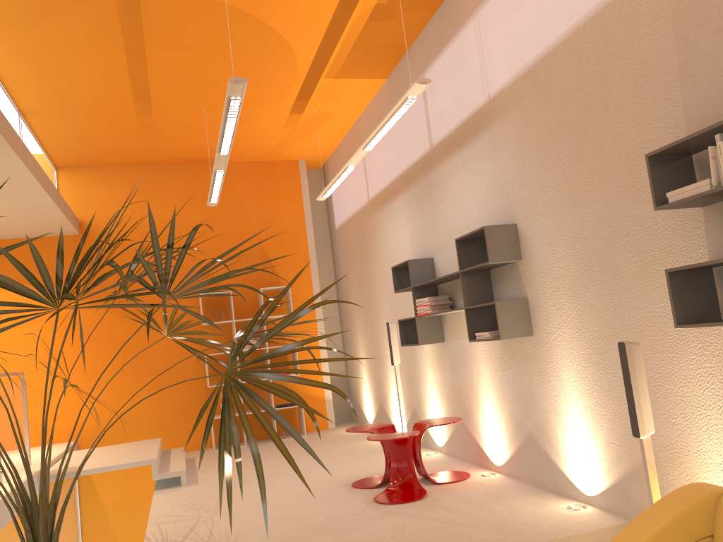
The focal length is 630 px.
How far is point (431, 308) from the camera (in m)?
5.507
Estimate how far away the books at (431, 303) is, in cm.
553.0
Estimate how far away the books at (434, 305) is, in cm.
551.5
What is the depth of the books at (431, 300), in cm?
552.3
